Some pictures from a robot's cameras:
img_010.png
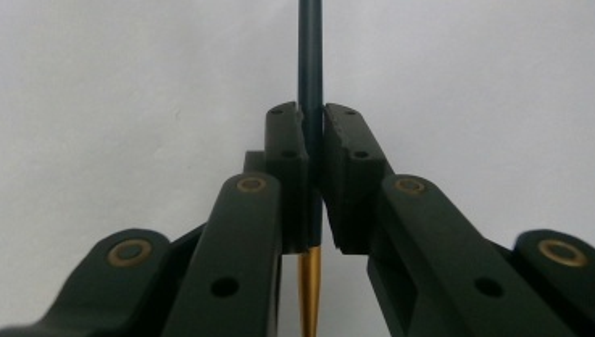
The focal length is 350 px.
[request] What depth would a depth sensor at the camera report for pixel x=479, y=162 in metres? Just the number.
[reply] 0.160
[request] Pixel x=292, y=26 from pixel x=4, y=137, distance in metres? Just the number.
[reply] 0.119
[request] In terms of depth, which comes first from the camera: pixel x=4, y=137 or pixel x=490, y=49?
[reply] pixel x=4, y=137
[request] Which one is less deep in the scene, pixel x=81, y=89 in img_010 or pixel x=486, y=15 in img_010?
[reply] pixel x=81, y=89 in img_010
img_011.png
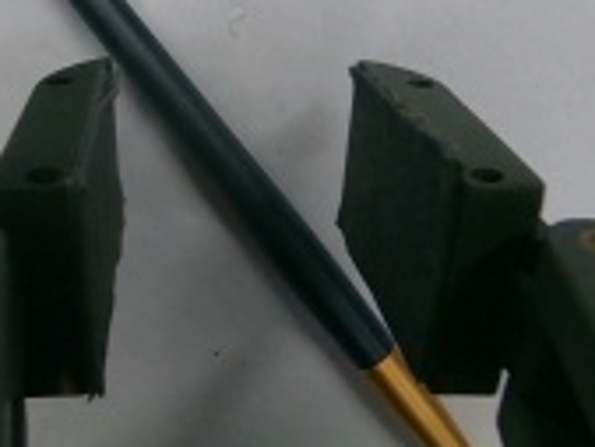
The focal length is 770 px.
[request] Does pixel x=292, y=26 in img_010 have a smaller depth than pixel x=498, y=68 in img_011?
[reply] no
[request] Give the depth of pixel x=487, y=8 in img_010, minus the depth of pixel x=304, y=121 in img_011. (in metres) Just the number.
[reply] 0.041
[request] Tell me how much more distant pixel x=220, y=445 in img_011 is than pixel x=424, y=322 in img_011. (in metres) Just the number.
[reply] 0.041
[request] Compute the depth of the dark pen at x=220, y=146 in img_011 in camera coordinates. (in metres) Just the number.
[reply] 0.112
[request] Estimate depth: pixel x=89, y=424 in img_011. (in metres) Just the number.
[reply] 0.119
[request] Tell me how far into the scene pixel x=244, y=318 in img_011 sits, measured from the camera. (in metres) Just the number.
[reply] 0.121
